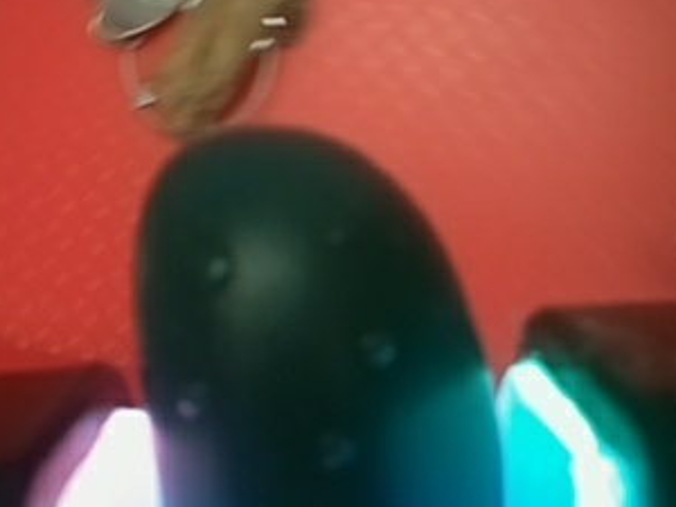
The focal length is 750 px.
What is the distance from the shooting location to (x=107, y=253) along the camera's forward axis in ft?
0.75

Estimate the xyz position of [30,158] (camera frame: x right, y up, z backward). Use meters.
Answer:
(-0.097, 0.029, -0.230)

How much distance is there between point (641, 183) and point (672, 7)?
0.05m

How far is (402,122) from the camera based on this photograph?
0.22m

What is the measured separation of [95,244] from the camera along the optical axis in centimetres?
23.0

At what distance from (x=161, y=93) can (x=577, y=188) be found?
0.12 m

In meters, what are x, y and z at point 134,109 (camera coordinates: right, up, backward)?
(-0.063, 0.044, -0.225)

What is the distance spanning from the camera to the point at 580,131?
213mm

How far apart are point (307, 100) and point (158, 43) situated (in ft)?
0.16

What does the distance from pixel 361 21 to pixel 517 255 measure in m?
0.08

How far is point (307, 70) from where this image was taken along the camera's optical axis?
218 mm

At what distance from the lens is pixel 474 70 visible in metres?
0.21

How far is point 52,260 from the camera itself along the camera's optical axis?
9.15 inches

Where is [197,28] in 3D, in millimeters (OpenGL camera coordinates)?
(-38, 60, -195)

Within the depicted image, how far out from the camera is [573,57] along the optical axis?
0.21 meters

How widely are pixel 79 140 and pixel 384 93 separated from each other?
0.10 metres

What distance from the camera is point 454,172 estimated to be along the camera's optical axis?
0.713 ft

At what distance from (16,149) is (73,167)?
0.79 inches
